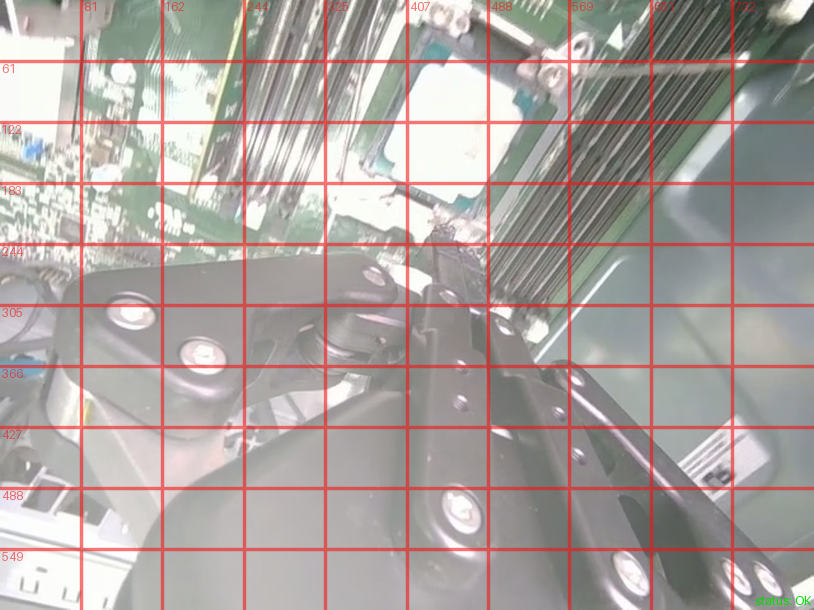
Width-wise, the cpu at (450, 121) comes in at 4.3 cm.
